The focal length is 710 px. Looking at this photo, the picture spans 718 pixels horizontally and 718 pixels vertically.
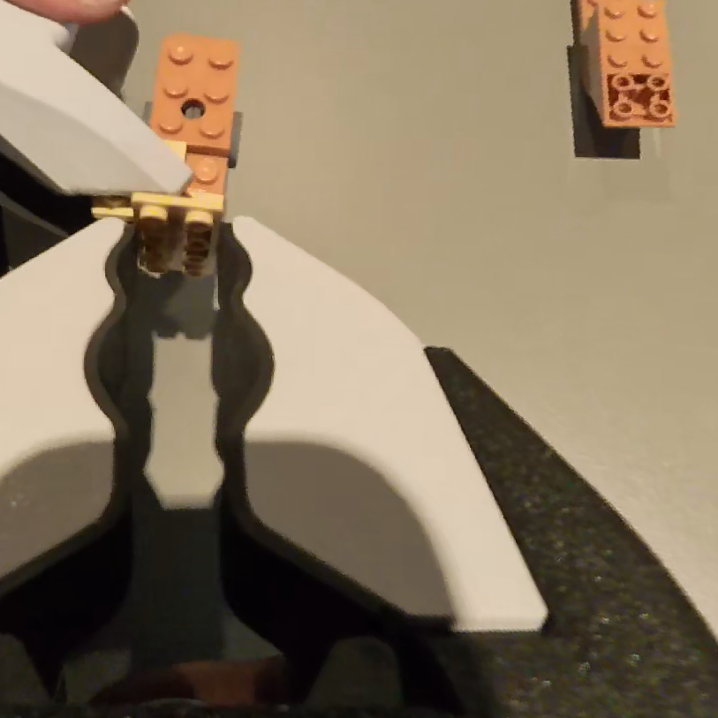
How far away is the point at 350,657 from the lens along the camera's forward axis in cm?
6.5

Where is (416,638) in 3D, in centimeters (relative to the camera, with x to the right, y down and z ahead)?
(0.4, 2.4, 6.9)

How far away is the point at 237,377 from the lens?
185 mm

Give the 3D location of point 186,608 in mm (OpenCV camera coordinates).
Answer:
(-42, 58, 170)

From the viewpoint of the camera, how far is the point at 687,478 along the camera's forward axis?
0.613 ft

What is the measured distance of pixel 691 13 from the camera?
0.233 meters

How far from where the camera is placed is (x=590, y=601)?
75 mm

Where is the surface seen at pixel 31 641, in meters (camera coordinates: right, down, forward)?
(-0.032, 0.028, 0.067)

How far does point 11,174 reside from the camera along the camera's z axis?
0.442ft

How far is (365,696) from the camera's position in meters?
0.063

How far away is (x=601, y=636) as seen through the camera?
0.073 m

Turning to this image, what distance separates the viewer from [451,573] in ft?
0.243
